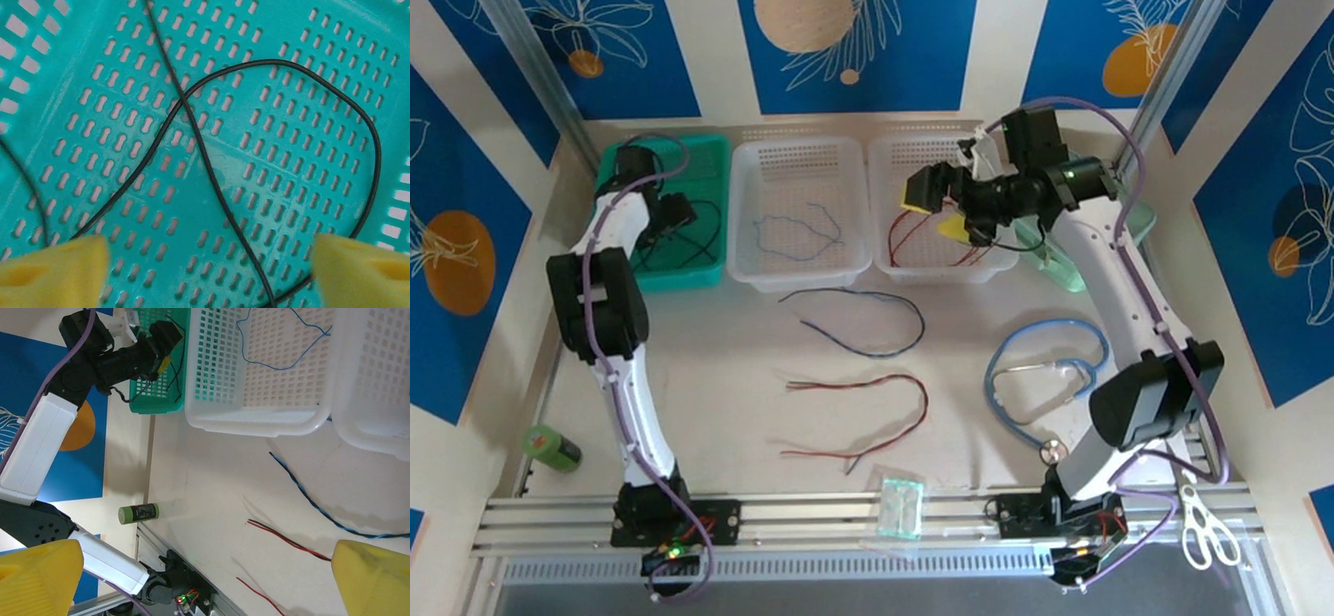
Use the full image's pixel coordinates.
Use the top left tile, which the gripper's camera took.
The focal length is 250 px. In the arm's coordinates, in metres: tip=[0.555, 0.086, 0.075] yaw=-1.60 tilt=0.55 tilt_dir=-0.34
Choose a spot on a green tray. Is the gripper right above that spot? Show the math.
Green tray: at (301, 58)
Spot straight below the gripper: (193, 223)
Error right in the image ≈ 0.066 m
Error up in the image ≈ 0.096 m
Image right, in the arm's axes = (cos(yaw), sin(yaw)) = (cos(-1.60), sin(-1.60)) = (-0.029, -1.000)
Image up, in the arm's axes = (-sin(yaw), cos(yaw)) = (1.000, -0.029)
Move = error right × image right + error up × image up = 0.066 × (-0.029, -1.000) + 0.096 × (1.000, -0.029) = (0.094, -0.069) m
New position = tip + move = (0.555, 0.086) + (0.094, -0.069) = (0.649, 0.017) m
Length of the move = √(0.094² + (-0.069)²) = 0.117 m
Lined up (within 0.02 m)? 0.117 ≥ 0.02, so no
